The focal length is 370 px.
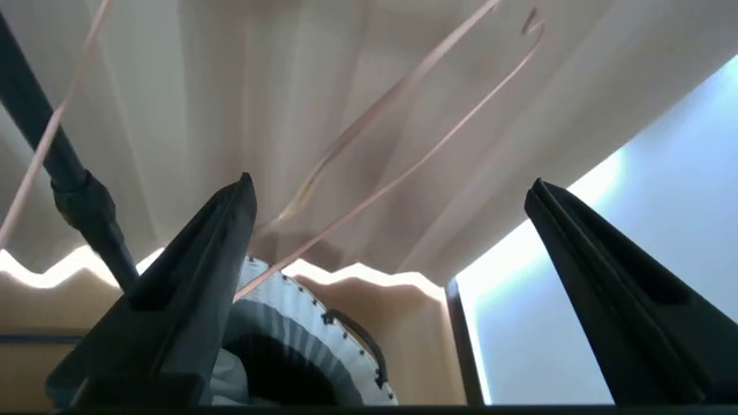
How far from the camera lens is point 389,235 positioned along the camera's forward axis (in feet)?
3.209

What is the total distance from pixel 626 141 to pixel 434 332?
0.729 metres

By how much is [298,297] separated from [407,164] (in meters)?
0.328

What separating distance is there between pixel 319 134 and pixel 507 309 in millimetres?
673

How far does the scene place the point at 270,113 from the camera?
593 mm

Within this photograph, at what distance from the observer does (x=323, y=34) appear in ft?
1.620

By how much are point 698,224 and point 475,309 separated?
0.581 meters

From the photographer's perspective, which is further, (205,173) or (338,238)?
(338,238)

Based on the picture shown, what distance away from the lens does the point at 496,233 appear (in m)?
0.972

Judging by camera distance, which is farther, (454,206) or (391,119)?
(454,206)

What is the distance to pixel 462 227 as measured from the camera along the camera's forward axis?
0.978 metres

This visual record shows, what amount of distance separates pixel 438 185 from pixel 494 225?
236 mm

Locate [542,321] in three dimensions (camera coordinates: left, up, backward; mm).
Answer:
(-408, -259, -870)

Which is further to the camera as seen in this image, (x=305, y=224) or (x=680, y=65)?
(x=305, y=224)

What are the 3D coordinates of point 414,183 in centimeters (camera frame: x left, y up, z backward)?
(-9.9, 5.6, -80.1)

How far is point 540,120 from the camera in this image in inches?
26.31

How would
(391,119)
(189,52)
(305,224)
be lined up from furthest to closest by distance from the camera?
1. (305,224)
2. (391,119)
3. (189,52)

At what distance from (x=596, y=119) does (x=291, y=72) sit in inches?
21.30

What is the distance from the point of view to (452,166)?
761 millimetres

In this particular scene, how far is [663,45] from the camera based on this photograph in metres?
0.548

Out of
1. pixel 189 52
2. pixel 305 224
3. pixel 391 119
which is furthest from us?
pixel 305 224

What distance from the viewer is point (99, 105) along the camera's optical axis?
1.778ft

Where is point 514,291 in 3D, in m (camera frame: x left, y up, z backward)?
(-0.374, -0.206, -0.950)
